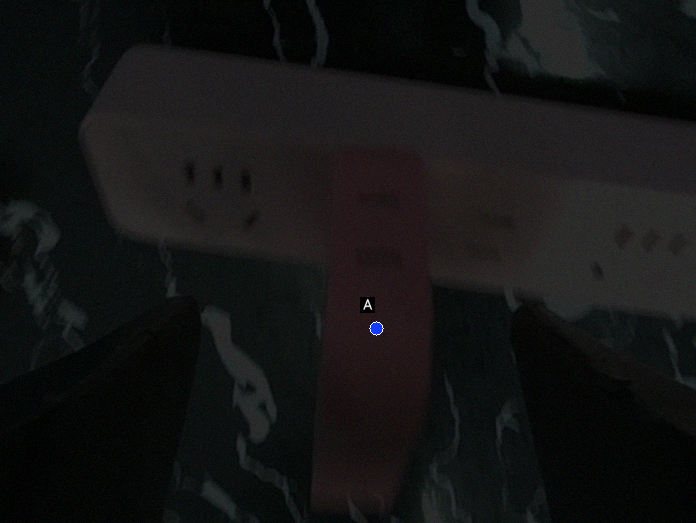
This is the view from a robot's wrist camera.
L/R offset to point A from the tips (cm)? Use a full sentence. With respect to the gripper tips, the lateral displacement of point A is 0.4 cm to the right.
